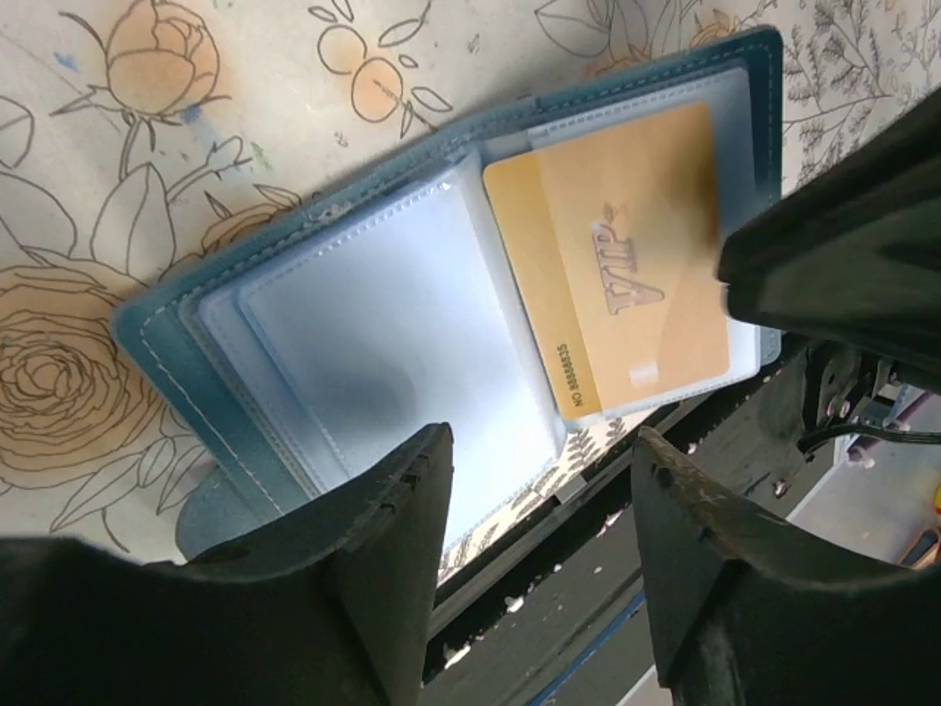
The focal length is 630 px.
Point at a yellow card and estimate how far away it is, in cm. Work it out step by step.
Location: (606, 197)
Endpoints: (522, 295), (718, 235)
Size in the image = sqrt((718 - 522)^2 + (295 - 235)^2) = 205 px
Actual size ≈ 5.3 cm
Distance from the camera = focal length * actual size / size in the image = 630 * 5.3 / 205 = 16.3 cm
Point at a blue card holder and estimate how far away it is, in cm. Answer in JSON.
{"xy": [252, 337], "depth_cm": 12.0}
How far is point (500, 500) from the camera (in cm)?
18.6
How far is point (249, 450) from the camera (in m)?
0.13
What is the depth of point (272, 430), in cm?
13.1
